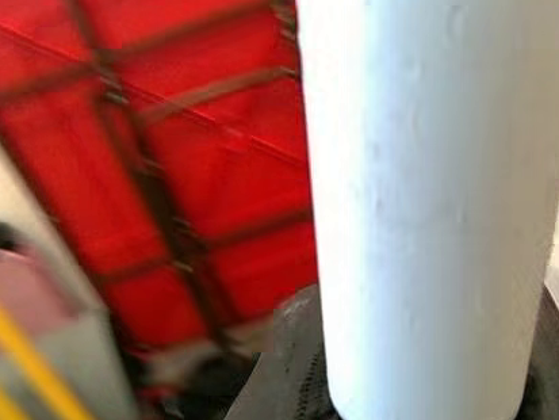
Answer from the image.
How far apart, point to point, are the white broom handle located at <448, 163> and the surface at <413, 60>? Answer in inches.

0.4 in

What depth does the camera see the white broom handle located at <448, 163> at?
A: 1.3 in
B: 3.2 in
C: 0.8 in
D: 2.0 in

D

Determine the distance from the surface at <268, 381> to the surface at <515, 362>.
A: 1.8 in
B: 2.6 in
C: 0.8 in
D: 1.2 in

D

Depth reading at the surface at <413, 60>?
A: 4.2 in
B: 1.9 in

B

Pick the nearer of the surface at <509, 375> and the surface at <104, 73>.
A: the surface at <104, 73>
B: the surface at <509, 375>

B

